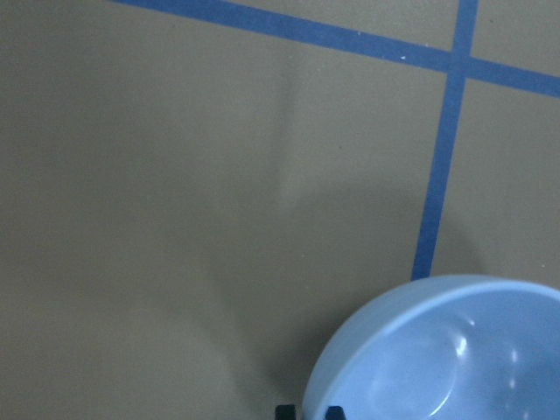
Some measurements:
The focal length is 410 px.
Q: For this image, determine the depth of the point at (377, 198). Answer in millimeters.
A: 194
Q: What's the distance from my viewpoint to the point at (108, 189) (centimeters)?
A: 17.3
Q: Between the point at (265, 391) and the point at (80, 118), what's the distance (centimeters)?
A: 14.8
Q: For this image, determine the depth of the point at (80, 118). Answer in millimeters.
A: 168
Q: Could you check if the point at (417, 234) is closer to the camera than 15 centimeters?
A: nope
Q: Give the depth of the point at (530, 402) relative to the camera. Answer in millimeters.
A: 191
